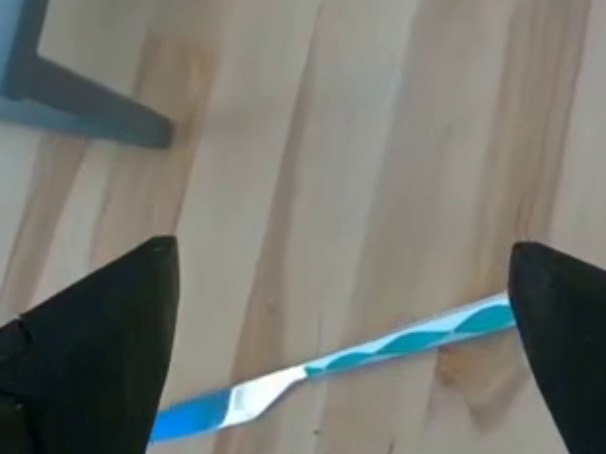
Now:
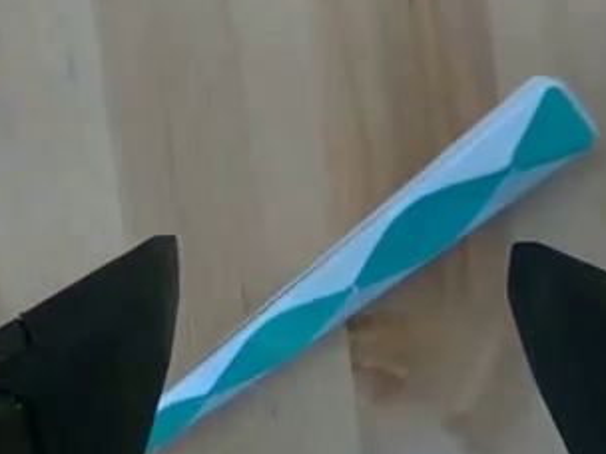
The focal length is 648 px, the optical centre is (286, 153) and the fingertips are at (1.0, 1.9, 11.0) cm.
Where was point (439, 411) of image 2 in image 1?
[468, 400]
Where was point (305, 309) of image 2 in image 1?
[426, 333]
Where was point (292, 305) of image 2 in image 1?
[421, 329]
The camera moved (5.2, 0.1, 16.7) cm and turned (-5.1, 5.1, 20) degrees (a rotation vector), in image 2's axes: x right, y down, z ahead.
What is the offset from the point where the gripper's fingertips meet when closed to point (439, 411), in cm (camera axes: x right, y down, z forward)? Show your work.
In image 1: (468, 400)
Lens distortion: small
Without the rotation = (468, 400) rotated by (5.1, -5.1, -20) degrees = (464, 269)
Disparity in y = 269 - 411 = -142 px
Pixels from centre = 269 - 153 = 116 px
Depth = (focal length * move down - pixels from centre * move ahead) / disparity = (648 * 0.1 - 116 * 16.7) / (-142) = (64.8 - 1937.2) / (-142) = -1872.4 / (-142) = 13.2 cm
Right of the camera = (x - centre x) * depth / focal length = (439 - 286) * 13.2 / 648 = 3.1 cm
Down from the camera = (y - centre y) * depth / focal length = (411 - 153) * 13.2 / 648 = 5.3 cm
Offset = (right, down, depth) - fingertips = (3.1, 5.3, 13.2) - (1.0, 1.9, 11.0) = (2.1, 3.4, 2.2) cm
Is that point where the fingertips would close? no
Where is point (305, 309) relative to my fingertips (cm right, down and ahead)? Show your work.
In image 1: (426, 333)
Lens distortion: small
Without the rotation = (426, 333) rotated by (5.1, -5.1, -20) degrees = (407, 224)
Disparity in x = 407 - 305 = 102 px
Pixels from centre = 407 - 286 = 121 px
Depth = (focal length * move right - pixels from centre * move ahead) / disparity = (648 * 5.2 - 121 * 16.7) / 102 = (3369.6 - 2020.7) / 102 = 1348.9 / 102 = 13.2 cm
Right of the camera = (x - centre x) * depth / focal length = (305 - 286) * 13.2 / 648 = 0.4 cm
Down from the camera = (y - centre y) * depth / focal length = (309 - 153) * 13.2 / 648 = 3.2 cm
Offset = (right, down, depth) - fingertips = (0.4, 3.2, 13.2) - (1.0, 1.9, 11.0) = (-0.6, 1.3, 2.2) cm
Is that point where the fingertips would close? no
